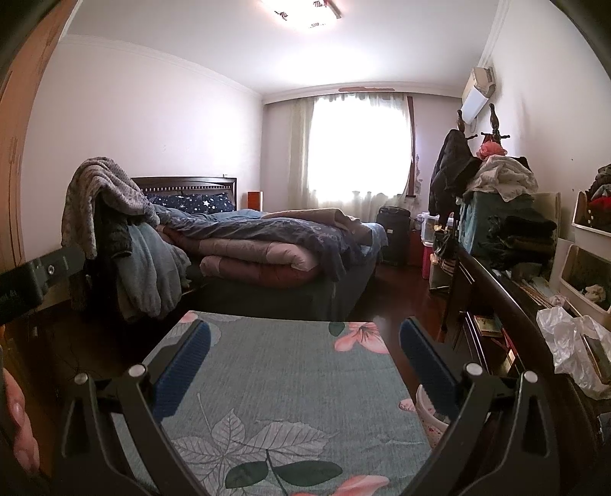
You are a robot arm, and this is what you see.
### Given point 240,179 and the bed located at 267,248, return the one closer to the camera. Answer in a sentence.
Of point 240,179 and the bed located at 267,248, the shallower in depth is the bed located at 267,248.

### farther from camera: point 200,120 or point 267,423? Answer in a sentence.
Comparing how far point 200,120 and point 267,423 are from the camera, the farther is point 200,120.

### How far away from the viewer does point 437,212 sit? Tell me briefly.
The depth at point 437,212 is 5.5 feet.

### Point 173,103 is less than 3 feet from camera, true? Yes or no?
No

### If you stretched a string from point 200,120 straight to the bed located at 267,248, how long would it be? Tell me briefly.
Point 200,120 and the bed located at 267,248 are 8.3 feet apart.

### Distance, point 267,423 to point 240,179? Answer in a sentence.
A straight line from point 267,423 to point 240,179 would be 11.4 feet long.

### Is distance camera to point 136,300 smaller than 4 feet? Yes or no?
Yes

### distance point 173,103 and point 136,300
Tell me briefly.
The Euclidean distance from point 173,103 to point 136,300 measures 7.9 feet.

